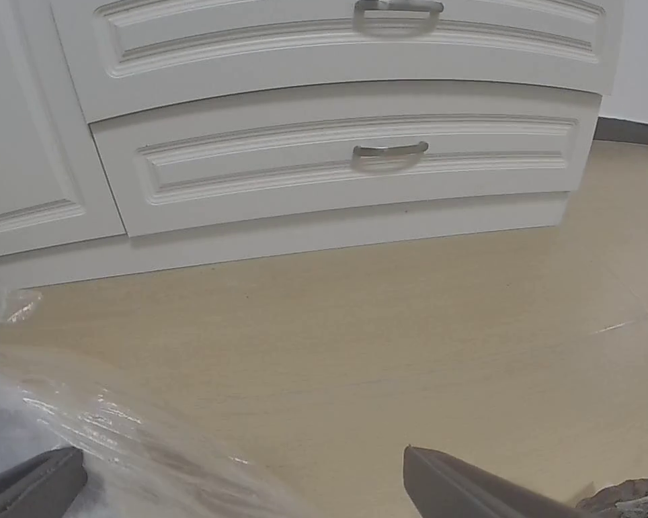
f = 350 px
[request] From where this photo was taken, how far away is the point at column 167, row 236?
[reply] 50.4 centimeters.
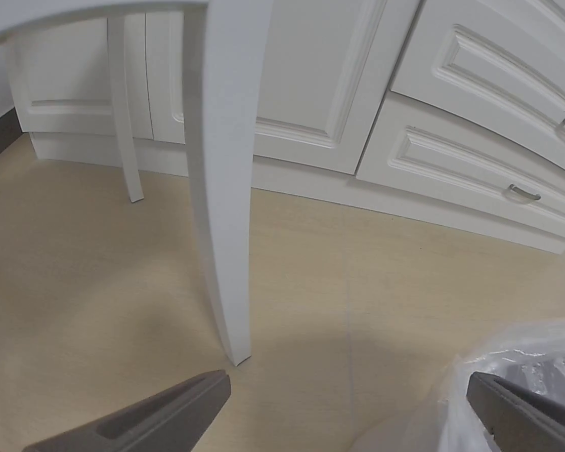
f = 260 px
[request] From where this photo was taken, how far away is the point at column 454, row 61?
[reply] 30.6 centimeters.
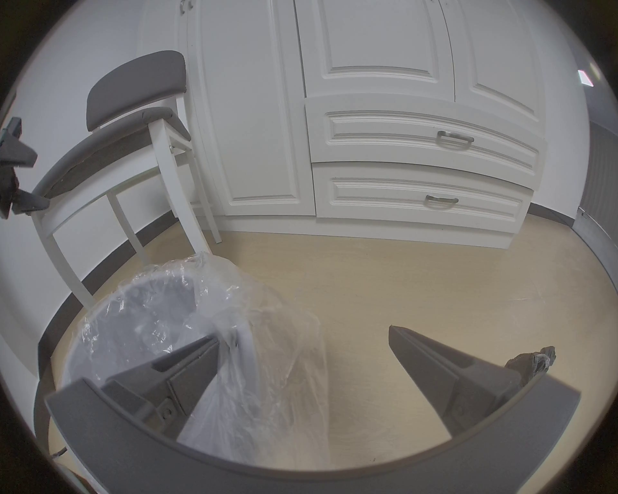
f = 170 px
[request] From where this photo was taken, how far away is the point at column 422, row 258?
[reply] 46.0 centimeters.
